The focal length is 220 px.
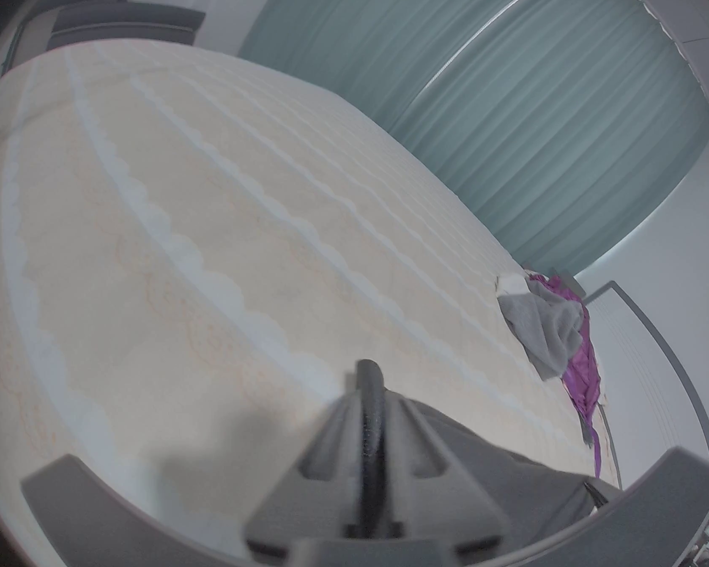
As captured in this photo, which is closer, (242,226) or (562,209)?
(242,226)

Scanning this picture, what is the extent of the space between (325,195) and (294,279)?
11.2 cm

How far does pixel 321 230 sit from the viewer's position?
16.4cm

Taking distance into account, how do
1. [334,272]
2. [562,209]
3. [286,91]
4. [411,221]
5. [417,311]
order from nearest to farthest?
[334,272] < [417,311] < [411,221] < [286,91] < [562,209]

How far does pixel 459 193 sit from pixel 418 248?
1327mm

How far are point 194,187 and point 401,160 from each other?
2.114 ft

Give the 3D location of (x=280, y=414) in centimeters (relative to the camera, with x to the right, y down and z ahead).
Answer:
(-3.0, 5.2, 7.8)

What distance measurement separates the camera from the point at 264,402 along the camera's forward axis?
78mm

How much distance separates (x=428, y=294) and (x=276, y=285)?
0.139 m

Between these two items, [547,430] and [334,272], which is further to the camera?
[547,430]

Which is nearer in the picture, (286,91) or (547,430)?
(547,430)

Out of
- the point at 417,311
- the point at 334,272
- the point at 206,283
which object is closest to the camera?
the point at 206,283

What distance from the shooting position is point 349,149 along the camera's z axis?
1.126 ft

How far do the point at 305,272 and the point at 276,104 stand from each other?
0.346m

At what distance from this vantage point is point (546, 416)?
0.665ft

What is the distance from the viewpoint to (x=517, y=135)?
953mm

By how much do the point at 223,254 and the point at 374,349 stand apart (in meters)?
0.098

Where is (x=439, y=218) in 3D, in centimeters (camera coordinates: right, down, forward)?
(17.2, -13.4, 42.0)

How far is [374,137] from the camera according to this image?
2.004 ft

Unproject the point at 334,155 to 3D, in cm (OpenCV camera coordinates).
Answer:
(-3.1, -17.8, 28.1)

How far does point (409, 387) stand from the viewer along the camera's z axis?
0.120 m

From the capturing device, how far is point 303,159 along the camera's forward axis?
0.218 metres

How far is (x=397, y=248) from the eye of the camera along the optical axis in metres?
0.217
